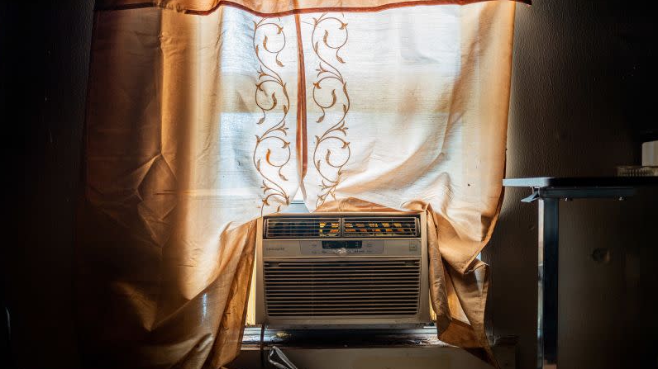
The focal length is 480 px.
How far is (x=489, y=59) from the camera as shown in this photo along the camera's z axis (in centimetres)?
136

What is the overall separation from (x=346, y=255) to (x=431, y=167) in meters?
0.35

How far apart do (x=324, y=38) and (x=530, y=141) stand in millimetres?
694

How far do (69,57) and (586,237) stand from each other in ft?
5.48

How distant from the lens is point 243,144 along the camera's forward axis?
1.38 m

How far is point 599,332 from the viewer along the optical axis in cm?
147

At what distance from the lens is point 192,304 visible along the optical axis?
4.48ft

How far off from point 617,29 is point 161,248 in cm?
152

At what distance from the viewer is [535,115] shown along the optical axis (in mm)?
1451

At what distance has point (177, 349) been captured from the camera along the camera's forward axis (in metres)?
1.35

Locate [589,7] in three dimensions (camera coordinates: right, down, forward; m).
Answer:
(0.81, -0.55, 1.46)

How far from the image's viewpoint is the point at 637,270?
4.84 feet

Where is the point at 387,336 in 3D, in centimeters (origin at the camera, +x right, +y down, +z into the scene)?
(18, 47, 150)

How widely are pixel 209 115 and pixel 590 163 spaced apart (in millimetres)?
1161

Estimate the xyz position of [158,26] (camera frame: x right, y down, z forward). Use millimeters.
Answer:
(-476, -443, 1364)

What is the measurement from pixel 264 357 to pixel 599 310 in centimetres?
104

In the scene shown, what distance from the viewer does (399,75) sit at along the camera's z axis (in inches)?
54.2

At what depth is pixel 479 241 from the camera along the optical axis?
4.45ft
